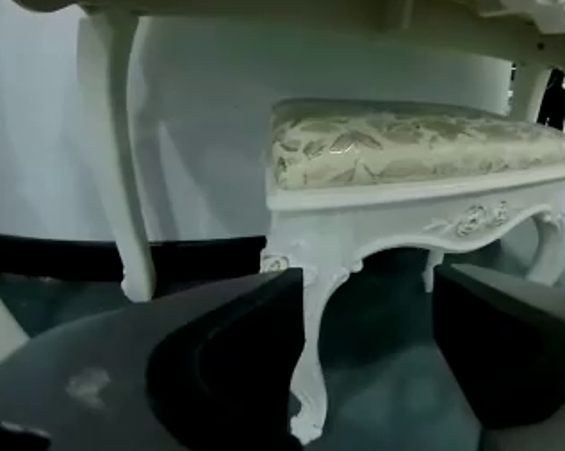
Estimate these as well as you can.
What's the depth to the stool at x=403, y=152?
156 millimeters

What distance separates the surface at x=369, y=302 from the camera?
579 millimeters

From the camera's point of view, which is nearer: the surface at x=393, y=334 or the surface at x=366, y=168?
The surface at x=366, y=168

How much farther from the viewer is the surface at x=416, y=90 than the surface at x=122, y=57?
114 millimeters

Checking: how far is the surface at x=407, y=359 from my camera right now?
474 millimeters

